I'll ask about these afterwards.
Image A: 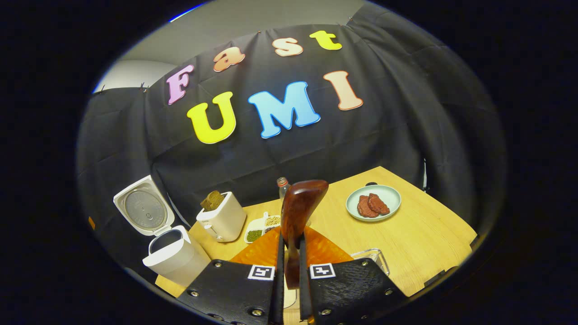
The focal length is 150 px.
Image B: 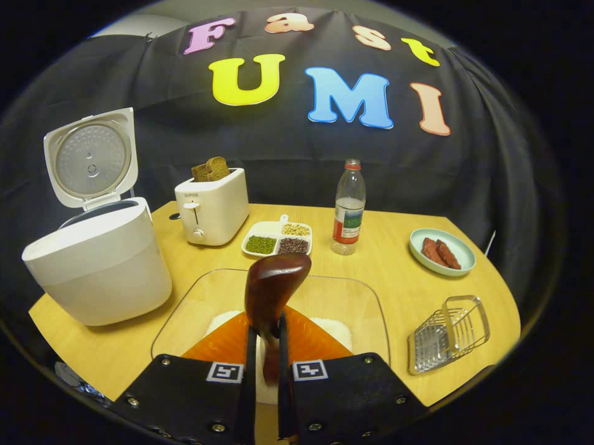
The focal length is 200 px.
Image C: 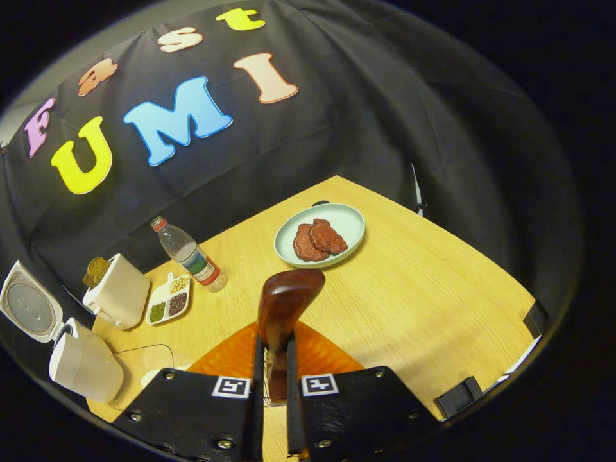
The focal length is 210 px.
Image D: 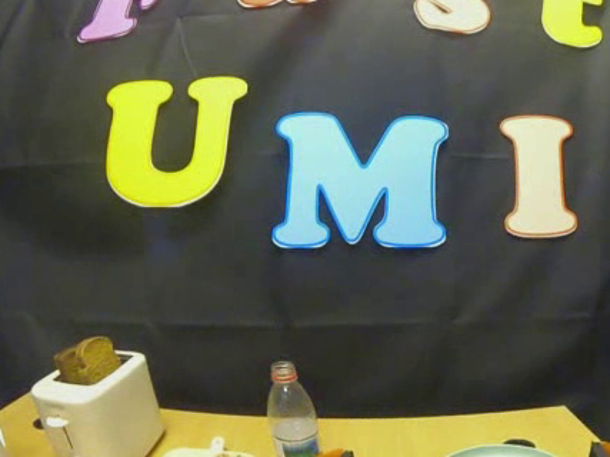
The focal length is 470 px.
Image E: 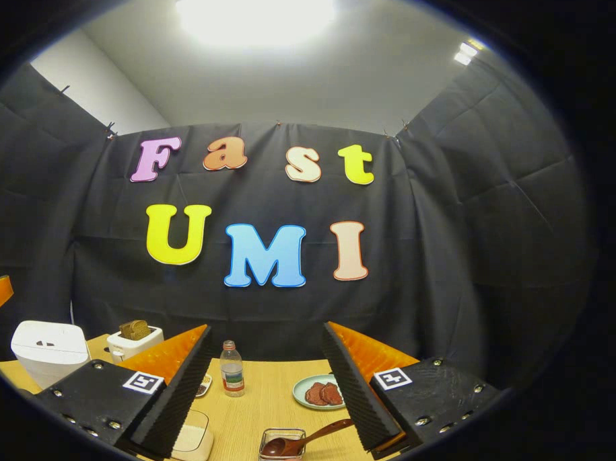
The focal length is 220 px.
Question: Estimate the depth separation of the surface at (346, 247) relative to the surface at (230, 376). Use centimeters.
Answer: by 53.9 centimeters

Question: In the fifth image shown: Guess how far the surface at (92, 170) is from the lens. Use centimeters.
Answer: I'd say 77.0 centimeters.

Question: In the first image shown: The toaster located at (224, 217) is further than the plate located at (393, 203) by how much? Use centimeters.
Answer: by 8.0 centimeters

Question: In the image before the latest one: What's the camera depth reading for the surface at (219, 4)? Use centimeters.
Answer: That's 97.4 centimeters.

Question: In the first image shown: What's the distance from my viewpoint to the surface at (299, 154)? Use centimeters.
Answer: It's roughly 81.0 centimeters from the lens.

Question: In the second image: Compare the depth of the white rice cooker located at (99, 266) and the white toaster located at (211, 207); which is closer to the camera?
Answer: The white rice cooker.

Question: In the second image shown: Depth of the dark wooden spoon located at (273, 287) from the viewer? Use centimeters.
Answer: It's about 8.6 centimeters away.

